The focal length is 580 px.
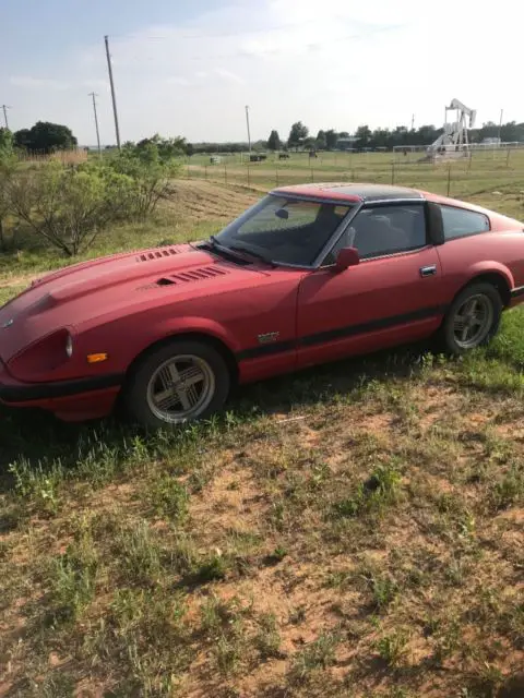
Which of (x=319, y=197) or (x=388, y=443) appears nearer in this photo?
(x=388, y=443)

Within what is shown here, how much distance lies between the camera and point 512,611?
2297 millimetres

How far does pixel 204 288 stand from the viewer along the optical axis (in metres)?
3.66

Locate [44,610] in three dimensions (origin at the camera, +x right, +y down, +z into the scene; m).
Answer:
(-0.88, 1.05, 2.34)

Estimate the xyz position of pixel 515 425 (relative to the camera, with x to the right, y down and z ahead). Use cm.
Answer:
(164, 50, 378)

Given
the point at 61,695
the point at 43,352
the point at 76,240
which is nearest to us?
the point at 61,695

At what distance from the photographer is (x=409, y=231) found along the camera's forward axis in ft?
15.0

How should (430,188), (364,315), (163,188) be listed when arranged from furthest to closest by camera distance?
1. (430,188)
2. (163,188)
3. (364,315)

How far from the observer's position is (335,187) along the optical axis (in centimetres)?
497

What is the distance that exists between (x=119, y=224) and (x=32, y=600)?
18.5m

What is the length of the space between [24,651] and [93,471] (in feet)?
3.97

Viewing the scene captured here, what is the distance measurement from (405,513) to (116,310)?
1960 millimetres

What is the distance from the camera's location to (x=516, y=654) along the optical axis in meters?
2.14

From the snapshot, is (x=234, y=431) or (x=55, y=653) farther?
(x=234, y=431)

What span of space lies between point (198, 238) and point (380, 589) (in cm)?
1003

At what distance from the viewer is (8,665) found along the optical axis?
2117 mm

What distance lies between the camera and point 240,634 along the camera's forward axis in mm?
2203

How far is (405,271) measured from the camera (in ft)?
14.4

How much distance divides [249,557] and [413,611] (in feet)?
2.42

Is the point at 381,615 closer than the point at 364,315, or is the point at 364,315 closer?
the point at 381,615

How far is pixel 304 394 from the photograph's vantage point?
427 centimetres

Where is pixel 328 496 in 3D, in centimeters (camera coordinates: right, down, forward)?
(35, 77, 305)

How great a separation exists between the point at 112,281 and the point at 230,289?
811 millimetres
